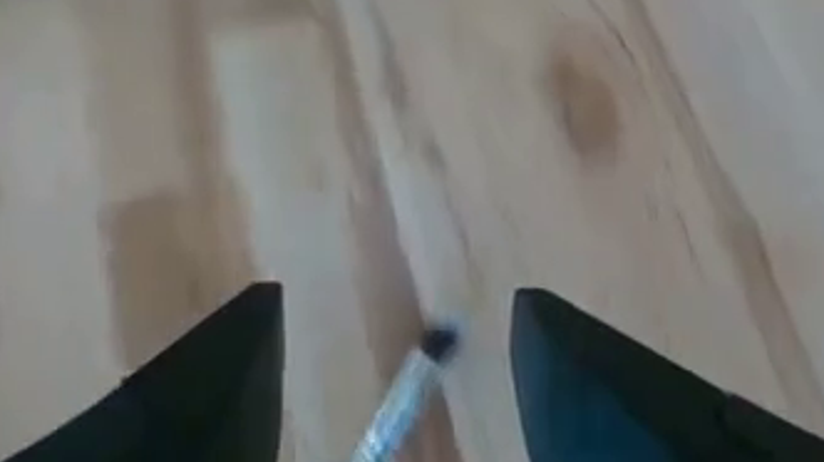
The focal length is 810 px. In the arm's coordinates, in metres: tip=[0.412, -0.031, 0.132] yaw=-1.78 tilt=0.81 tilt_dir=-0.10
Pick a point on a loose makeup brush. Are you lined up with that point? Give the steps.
Loose makeup brush: at (373, 455)
Where the gripper would land, going straight down: (428, 455)
Offset right in the image ≈ -0.014 m
Offset up in the image ≈ 0.000 m
Image right, in the arm's axes = (cos(yaw), sin(yaw)) = (cos(-1.78), sin(-1.78)) = (-0.208, -0.978)
Image up, in the arm's axes = (-sin(yaw), cos(yaw)) = (0.978, -0.208)
Move = offset right * image right + offset up * image up = -0.014 * (-0.208, -0.978) + 0.000 * (0.978, -0.208) = (0.003, 0.014) m
New position = tip + move = (0.412, -0.031) + (0.003, 0.014) = (0.415, -0.017) m
Length of the move = sqrt(0.003^2 + 0.014^2) = 0.014 m
Lined up (within 0.02 m)? 0.014 < 0.02, so yes
